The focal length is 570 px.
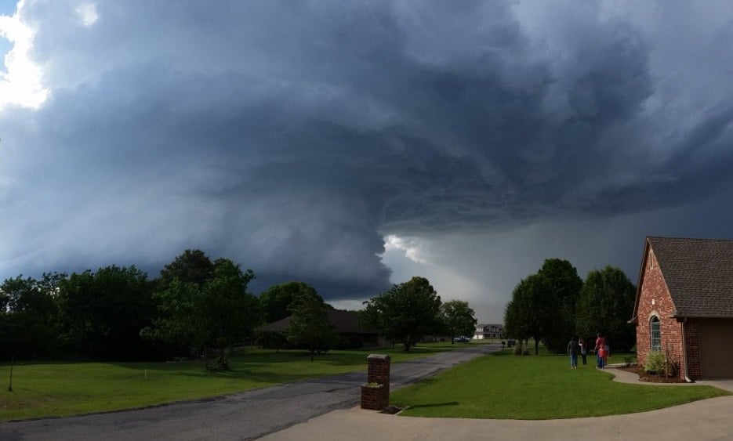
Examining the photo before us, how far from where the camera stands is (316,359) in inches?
2077

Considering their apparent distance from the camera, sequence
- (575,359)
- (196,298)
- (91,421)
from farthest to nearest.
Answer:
(196,298)
(575,359)
(91,421)

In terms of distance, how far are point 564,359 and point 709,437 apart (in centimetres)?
3552

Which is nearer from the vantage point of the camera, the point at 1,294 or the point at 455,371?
the point at 455,371

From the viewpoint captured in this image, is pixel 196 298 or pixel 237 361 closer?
pixel 196 298

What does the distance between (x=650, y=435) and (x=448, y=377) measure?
18.0m

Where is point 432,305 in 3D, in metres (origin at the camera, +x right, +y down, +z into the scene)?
(8.96, 11.52, 77.31)

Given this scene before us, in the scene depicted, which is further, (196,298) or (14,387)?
(196,298)

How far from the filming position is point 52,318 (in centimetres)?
6169

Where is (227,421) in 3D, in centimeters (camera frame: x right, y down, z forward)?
(-362, 526, 1484)

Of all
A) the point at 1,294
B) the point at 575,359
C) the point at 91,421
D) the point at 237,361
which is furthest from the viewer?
the point at 1,294

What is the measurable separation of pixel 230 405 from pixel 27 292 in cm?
6715

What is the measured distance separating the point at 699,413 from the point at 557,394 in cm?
523

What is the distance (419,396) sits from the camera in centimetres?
2047

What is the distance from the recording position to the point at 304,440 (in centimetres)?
1220

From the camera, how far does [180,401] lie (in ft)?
63.4

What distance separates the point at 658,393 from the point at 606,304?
35873 millimetres

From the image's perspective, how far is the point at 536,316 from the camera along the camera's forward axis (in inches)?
2314

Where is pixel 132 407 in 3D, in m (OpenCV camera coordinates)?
(-7.24, 5.79, 17.56)

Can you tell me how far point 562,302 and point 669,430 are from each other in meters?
64.1

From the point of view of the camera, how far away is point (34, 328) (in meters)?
56.4

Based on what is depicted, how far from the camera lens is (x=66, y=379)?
99.2 feet

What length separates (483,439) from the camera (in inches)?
469
